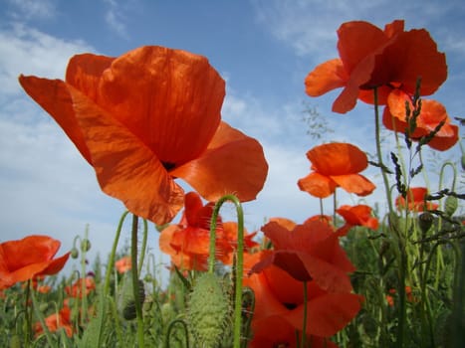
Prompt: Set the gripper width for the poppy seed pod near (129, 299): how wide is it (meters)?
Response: I'd say 0.010 meters.

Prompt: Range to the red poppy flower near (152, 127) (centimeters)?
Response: The red poppy flower near (152, 127) sits about 22.4 centimeters away.

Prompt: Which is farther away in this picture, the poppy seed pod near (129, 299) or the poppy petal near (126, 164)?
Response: Looks like the poppy seed pod.

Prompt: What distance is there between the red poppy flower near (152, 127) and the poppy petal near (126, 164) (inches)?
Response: Close to 0.7 inches.

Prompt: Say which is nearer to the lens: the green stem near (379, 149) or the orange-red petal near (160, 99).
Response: That would be the orange-red petal.

